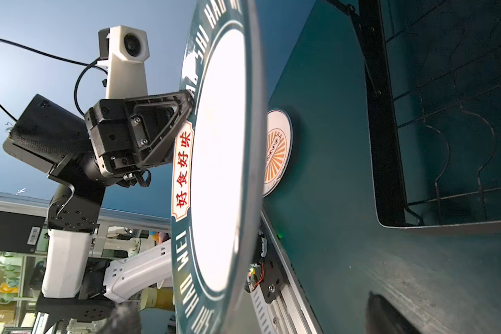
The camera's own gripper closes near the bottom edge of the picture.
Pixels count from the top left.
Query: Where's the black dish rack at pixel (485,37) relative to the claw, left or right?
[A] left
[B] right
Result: [B]
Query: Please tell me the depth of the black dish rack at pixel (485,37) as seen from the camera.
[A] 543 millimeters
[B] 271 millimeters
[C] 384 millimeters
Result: [B]
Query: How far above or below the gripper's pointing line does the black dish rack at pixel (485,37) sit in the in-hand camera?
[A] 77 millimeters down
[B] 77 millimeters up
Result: [B]
